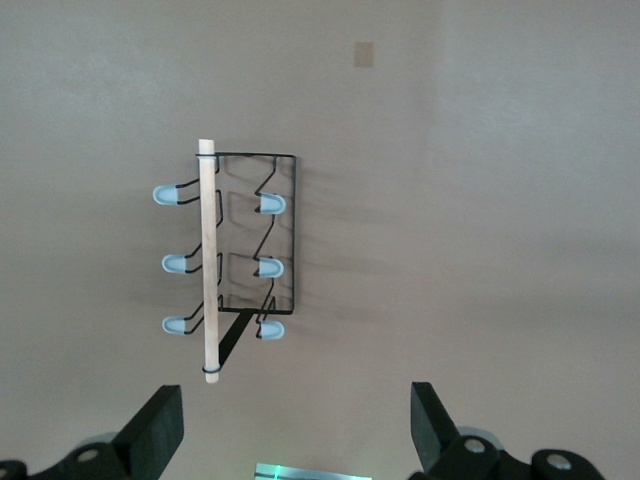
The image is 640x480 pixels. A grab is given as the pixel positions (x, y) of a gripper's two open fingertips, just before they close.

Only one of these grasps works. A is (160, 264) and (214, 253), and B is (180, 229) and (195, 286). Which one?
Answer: B

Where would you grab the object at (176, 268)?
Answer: [[186, 239], [188, 275]]

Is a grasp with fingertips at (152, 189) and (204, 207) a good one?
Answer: Yes

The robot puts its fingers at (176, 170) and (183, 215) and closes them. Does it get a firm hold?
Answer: Yes

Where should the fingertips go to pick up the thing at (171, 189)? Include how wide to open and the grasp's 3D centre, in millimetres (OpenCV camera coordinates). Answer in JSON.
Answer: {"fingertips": [[179, 172], [180, 211]], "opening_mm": 42, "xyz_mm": [-154, -57, 418]}

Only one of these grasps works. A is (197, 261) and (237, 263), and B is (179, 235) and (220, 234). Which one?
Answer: A

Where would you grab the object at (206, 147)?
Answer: [[192, 289], [243, 281]]

